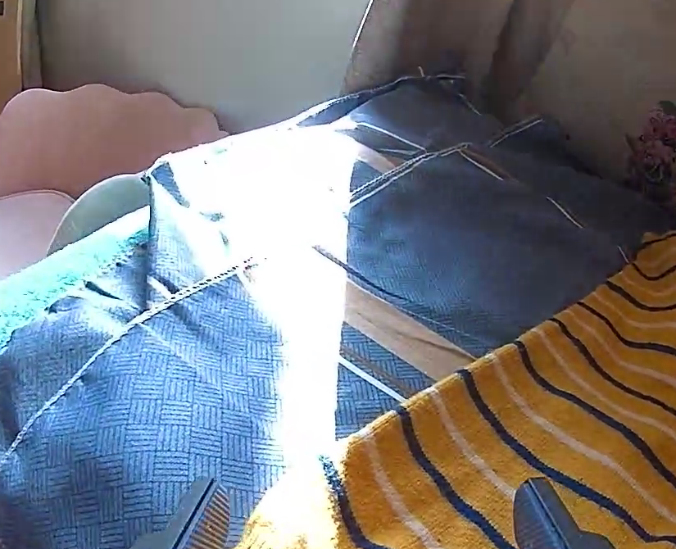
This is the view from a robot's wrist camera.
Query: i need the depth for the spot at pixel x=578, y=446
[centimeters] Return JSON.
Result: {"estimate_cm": 19}
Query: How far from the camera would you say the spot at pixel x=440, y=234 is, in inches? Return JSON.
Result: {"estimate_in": 12}
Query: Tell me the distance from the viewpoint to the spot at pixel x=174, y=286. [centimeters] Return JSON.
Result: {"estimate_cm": 21}
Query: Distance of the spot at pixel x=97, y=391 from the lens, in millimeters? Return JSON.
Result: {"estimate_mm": 168}
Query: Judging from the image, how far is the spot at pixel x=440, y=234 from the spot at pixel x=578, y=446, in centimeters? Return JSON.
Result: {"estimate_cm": 16}
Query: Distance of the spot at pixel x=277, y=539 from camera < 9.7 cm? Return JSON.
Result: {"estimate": false}
